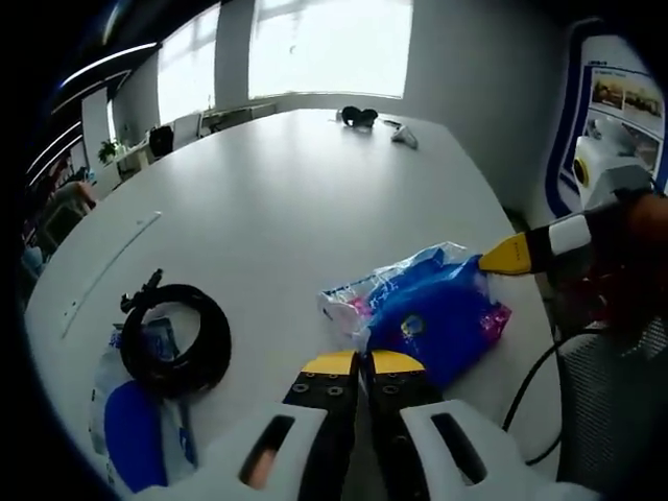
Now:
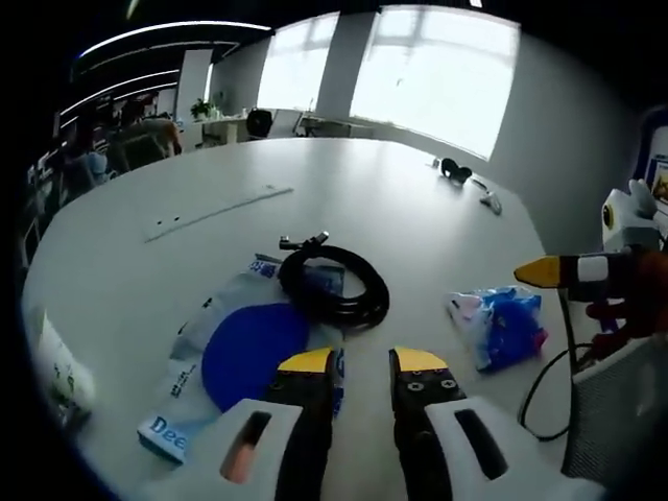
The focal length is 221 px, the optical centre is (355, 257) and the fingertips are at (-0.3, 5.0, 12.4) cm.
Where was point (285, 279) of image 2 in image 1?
[124, 351]
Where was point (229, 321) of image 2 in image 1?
[108, 412]
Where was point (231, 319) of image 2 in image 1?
[109, 409]
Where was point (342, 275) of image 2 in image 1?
[169, 327]
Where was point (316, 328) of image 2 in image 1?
[162, 404]
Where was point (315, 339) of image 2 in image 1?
[165, 419]
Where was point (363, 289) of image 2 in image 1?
[194, 337]
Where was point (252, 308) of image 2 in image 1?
[116, 392]
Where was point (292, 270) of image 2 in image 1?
[130, 336]
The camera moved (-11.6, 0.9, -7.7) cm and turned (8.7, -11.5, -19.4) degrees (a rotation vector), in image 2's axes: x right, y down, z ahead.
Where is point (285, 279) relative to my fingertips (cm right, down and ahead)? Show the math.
Same point in image 1: (124, 351)
Lens distortion: too large to triangulate
Estimated depth ≈ 19.3 cm
Right of the camera ≈ -6.3 cm
Down from the camera ≈ 2.0 cm
From the fingertips = (right, down, depth) - fingertips = (-6.3, 2.0, 19.3) - (-0.3, 5.0, 12.4) = (-6.0, -3.0, 6.9) cm
If I closed now, would that point be between the fingertips? no
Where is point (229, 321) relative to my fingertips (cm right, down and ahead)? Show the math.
Same point in image 1: (108, 412)
Lens distortion: too large to triangulate
Estimated depth ≈ 15.2 cm
Right of the camera ≈ -10.2 cm
Down from the camera ≈ 5.2 cm
From the fingertips = (right, down, depth) - fingertips = (-10.2, 5.2, 15.2) - (-0.3, 5.0, 12.4) = (-9.9, 0.2, 2.8) cm
If I closed now, would that point be between the fingertips? no
